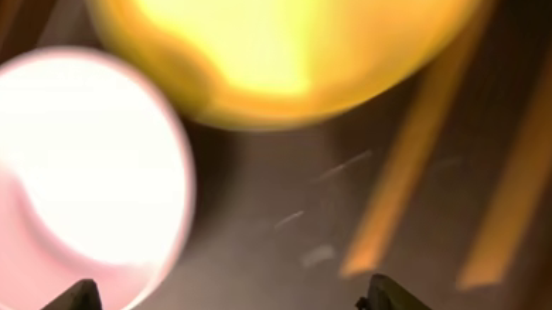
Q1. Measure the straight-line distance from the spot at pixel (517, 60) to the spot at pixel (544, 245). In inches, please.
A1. I get 3.4 inches.

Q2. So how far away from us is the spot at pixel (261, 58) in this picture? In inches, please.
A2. Roughly 9.2 inches from the viewpoint.

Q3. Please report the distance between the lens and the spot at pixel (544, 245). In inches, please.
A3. Roughly 8.8 inches from the viewpoint.

